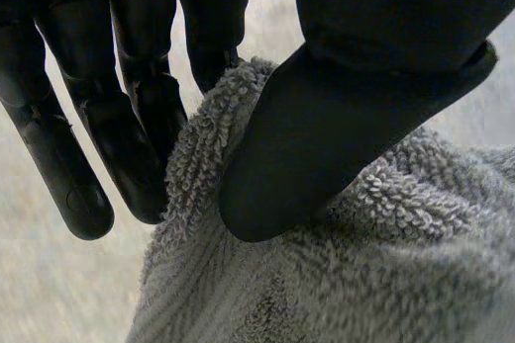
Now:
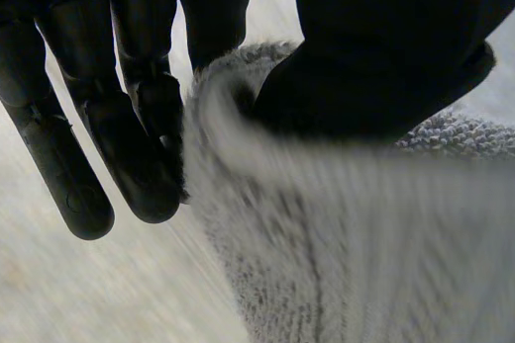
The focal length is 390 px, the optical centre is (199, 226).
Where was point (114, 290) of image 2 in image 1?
[114, 240]
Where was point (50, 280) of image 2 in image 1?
[57, 216]
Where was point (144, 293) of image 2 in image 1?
[141, 250]
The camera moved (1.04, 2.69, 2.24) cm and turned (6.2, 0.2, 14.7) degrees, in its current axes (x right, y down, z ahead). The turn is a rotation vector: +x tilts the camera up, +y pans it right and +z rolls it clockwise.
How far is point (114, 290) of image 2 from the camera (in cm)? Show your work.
In image 1: (114, 240)
Lens distortion: small
Corrected for the turn = (114, 240) rotated by (-6.2, -0.2, -14.7) degrees = (123, 304)
Disparity in y = 304 - 290 = 14 px
Pixels from centre = 304 - 226 = 78 px
Depth = (focal length · move down - pixels from centre · move ahead) / disparity = (390 · 2.69 - 78 · 2.24) / 14 = (1049.1 - 174.72) / 14 = 874.38 / 14 = 62.5 cm
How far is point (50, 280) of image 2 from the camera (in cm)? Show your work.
In image 1: (57, 216)
Lens distortion: small
Corrected for the turn = (57, 216) rotated by (-6.2, -0.2, -14.7) degrees = (62, 295)
Disparity in y = 295 - 280 = 15 px
Pixels from centre = 295 - 226 = 69 px
Depth = (focal length · move down - pixels from centre · move ahead) / disparity = (390 · 2.69 - 69 · 2.24) / 15 = (1049.1 - 154.56) / 15 = 894.54 / 15 = 59.6 cm
